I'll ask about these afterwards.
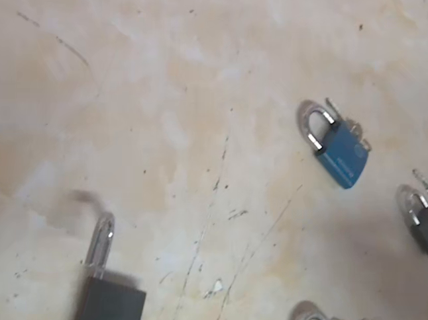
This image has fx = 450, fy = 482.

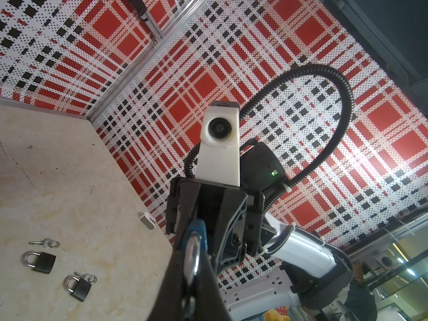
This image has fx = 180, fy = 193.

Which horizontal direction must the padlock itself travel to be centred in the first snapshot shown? left
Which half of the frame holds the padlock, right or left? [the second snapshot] left
